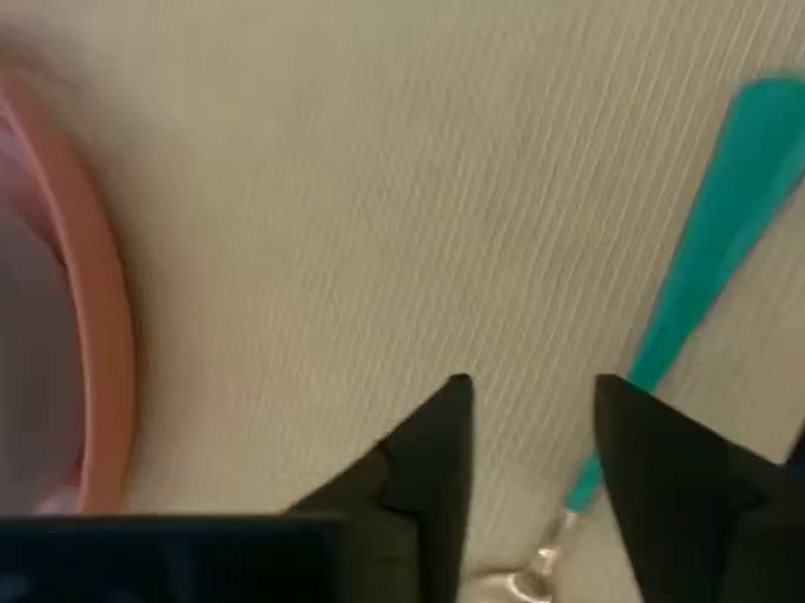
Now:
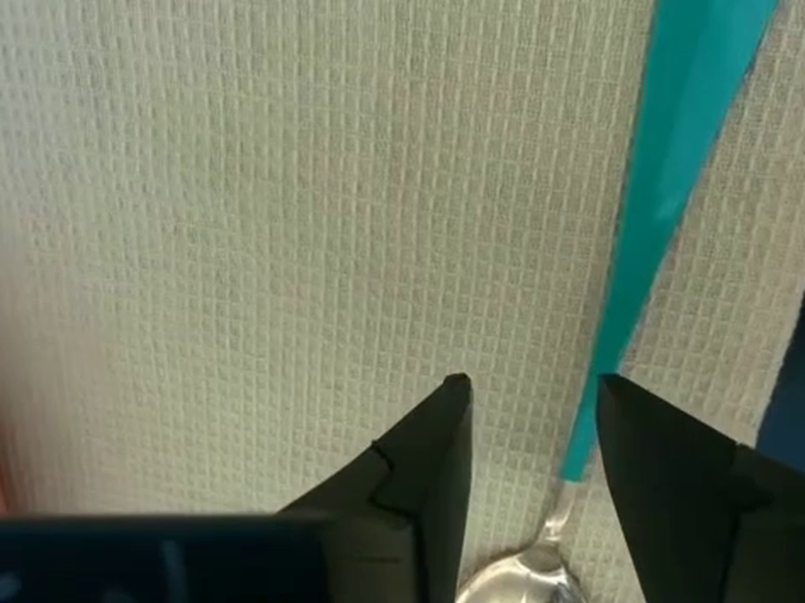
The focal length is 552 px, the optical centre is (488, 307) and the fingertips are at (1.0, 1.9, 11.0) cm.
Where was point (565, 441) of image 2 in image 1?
[573, 472]
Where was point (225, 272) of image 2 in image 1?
[342, 268]
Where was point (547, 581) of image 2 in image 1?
out of view
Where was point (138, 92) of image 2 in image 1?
[323, 123]
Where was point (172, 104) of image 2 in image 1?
[343, 136]
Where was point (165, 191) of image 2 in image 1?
[319, 198]
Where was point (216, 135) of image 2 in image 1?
[367, 165]
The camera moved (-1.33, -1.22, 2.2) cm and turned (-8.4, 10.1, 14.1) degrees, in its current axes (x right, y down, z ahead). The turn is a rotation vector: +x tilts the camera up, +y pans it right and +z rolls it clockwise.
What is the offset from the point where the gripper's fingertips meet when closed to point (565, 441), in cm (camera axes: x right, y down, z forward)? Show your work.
Match in image 1: (573, 472)
Lens distortion: small
With the camera's turn undone = (573, 472) rotated by (8.4, -10.1, -14.1) degrees = (501, 373)
Disparity in y = 373 − 441 = -68 px
Pixels from centre = 373 − 307 = 66 px
Depth = (focal length × move down − pixels from centre × move ahead) / disparity = (552 × (-1.22) − 66 × 2.2) / (-68) = (-673.44 − 145.2) / (-68) = -818.64 / (-68) = 12.0 cm
Right of the camera = (x − centre x) × depth / focal length = (565 − 488) × 12.0 / 552 = 1.7 cm
Down from the camera = (y − centre y) × depth / focal length = (441 − 307) × 12.0 / 552 = 2.9 cm
Offset = (right, down, depth) − fingertips = (1.7, 2.9, 12.0) − (1.0, 1.9, 11.0) = (0.7, 1.0, 1.0) cm
Is that point where the fingertips would close? maybe
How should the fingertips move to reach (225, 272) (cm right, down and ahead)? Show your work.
Match in image 1: (342, 268)
Lens distortion: small
With the camera's turn undone = (342, 268) rotated by (8.4, -10.1, -14.1) degrees = (213, 233)
Disparity in y = 233 − 272 = -39 px
Pixels from centre = 233 − 307 = -74 px
Depth = (focal length × move down − pixels from centre × move ahead) / disparity = (552 × (-1.22) − (-74) × 2.2) / (-39) = (-673.44 − (-162.8)) / (-39) = -510.64 / (-39) = 13.1 cm
Right of the camera = (x − centre x) × depth / focal length = (225 − 488) × 13.1 / 552 = -6.2 cm
Down from the camera = (y − centre y) × depth / focal length = (272 − 307) × 13.1 / 552 = -0.8 cm
Offset = (right, down, depth) − fingertips = (-6.2, -0.8, 13.1) − (1.0, 1.9, 11.0) = (-7.2, -2.7, 2.1) cm
Is that point where the fingertips would close? no
